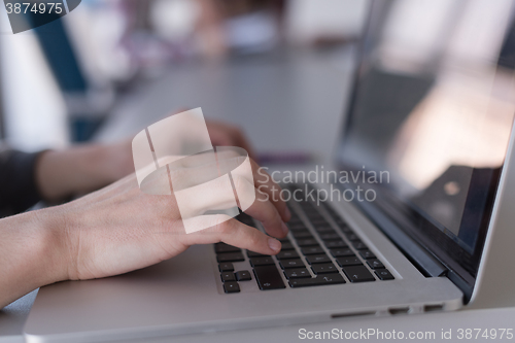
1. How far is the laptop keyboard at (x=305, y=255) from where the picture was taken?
0.395 metres
